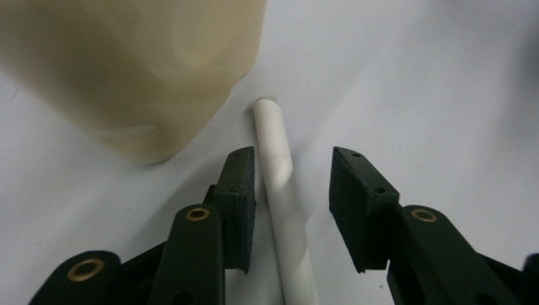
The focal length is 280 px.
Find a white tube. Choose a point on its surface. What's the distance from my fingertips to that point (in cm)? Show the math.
Where the fingertips would meet: at (293, 170), depth ≈ 11.4 cm
White tube: at (285, 211), depth ≈ 11.0 cm
Forward = object depth - fingertip depth = 11.0 - 11.4 = -0.4 cm
Right of the fingertips ≈ -0.3 cm
Down from the fingertips ≈ 1.6 cm
Distance = sqrt(forward^2 + right^2 + down^2) = sqrt((-0.4)^2 + (-0.3)^2 + 1.6^2) = 1.7 cm
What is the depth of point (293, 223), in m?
0.110
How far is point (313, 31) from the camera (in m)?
0.151
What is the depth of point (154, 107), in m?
0.076
